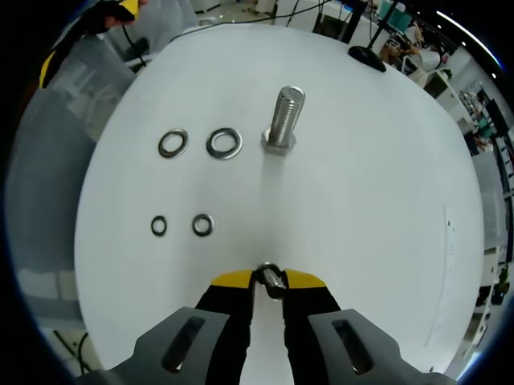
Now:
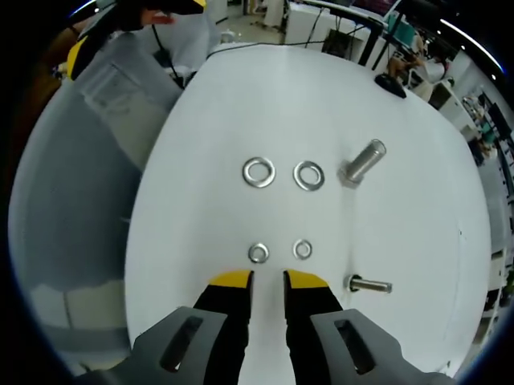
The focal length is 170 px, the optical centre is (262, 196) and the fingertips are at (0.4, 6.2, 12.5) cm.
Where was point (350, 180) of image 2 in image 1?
[277, 145]
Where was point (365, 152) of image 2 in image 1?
[277, 103]
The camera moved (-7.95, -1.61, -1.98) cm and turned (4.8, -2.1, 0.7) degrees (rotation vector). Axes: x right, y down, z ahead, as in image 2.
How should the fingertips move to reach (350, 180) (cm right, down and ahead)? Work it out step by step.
Same point in image 1: (277, 145)
Lens distortion: too large to triangulate
Estimated depth ≈ 17.3 cm
Right of the camera ≈ 9.9 cm
Down from the camera ≈ -1.7 cm
Offset = (right, down, depth) − fingertips = (9.9, -1.7, 17.3) − (0.4, 6.2, 12.5) = (9.5, -7.9, 4.8) cm
Between the fingers? no
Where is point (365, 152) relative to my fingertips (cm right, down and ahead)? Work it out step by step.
Same point in image 1: (277, 103)
Lens distortion: too large to triangulate
Estimated depth ≈ 13.7 cm
Right of the camera ≈ 9.7 cm
Down from the camera ≈ -4.1 cm
Offset = (right, down, depth) − fingertips = (9.7, -4.1, 13.7) − (0.4, 6.2, 12.5) = (9.3, -10.3, 1.2) cm
Between the fingers? no
